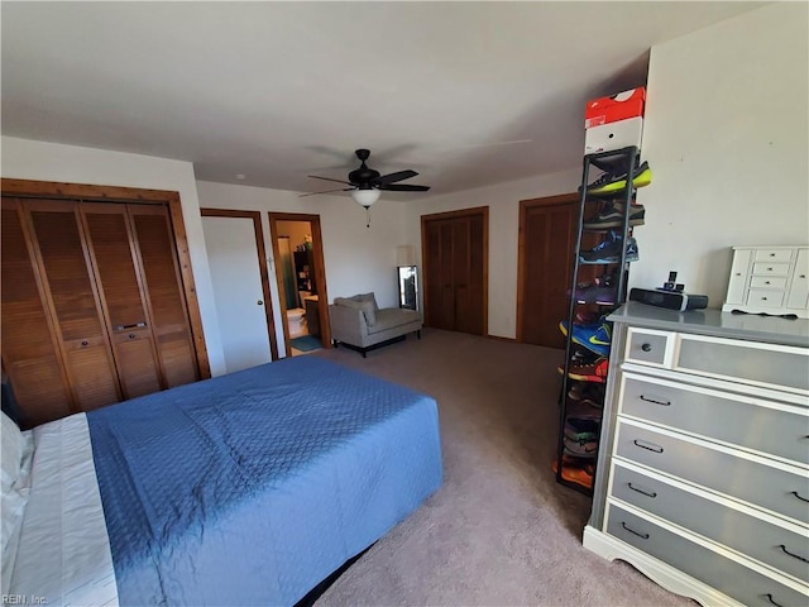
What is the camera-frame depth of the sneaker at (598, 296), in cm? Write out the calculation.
Edge pixels: (575, 294), (616, 296)
Physical span across the line of sight ≈ 21.5 cm
Span in the image = √((616 − 575)² + (296 − 294)²) = 41 px
Focal length ≈ 310 px
Distance = focal length × physical span ÷ span in the image = 310 × 21.5 ÷ 41 = 162.6 cm
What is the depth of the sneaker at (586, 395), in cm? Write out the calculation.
Edge pixels: (568, 390), (603, 399)
Physical span across the line of sight ≈ 21.7 cm
Span in the image = √((603 − 568)² + (399 − 390)²) = 36 px
Distance = focal length × physical span ÷ span in the image = 310 × 21.7 ÷ 36 = 186.9 cm
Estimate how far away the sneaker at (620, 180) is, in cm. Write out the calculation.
Edge pixels: (588, 192), (652, 171)
Physical span across the line of sight ≈ 32.1 cm
Span in the image = √((652 − 588)² + (192 − 171)²) = 67 px
Distance = focal length × physical span ÷ span in the image = 310 × 32.1 ÷ 67 = 148.5 cm
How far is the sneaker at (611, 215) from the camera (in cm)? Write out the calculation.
Edge pixels: (584, 221), (645, 213)
Physical span across the line of sight ≈ 30.6 cm
Span in the image = √((645 − 584)² + (221 − 213)²) = 62 px
Distance = focal length × physical span ÷ span in the image = 310 × 30.6 ÷ 62 = 153.0 cm
